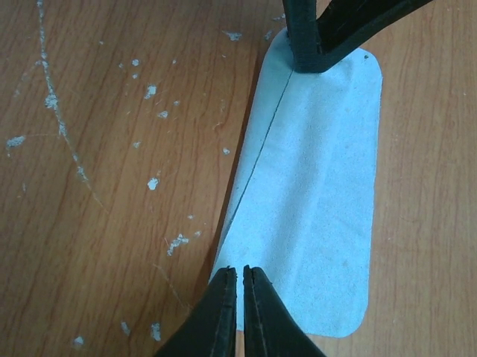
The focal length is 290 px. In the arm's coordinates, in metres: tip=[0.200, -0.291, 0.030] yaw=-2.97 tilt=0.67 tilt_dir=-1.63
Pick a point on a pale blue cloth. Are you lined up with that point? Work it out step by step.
Pale blue cloth: pixel (299, 219)
Going straight down, the gripper lands at: (231, 279)
Error right in the picture ≈ 0.029 m
Error up in the picture ≈ 0.023 m
Picture right, in the arm's axes = (cos(yaw), sin(yaw)) = (cos(-2.97), sin(-2.97)) = (-0.985, -0.171)
Picture up, in the arm's axes = (-sin(yaw), cos(yaw)) = (0.171, -0.985)
Move = error right * picture right + error up * picture up = 0.029 * (-0.985, -0.171) + 0.023 * (0.171, -0.985) = (-0.025, -0.028) m
Goal = tip + move = (0.200, -0.291) + (-0.025, -0.028) = (0.175, -0.319) m
Length of the move = sqrt((-0.025)^2 + (-0.028)^2) = 0.038 m
Lined up (within 0.02 m)? 0.038 >= 0.02, so no
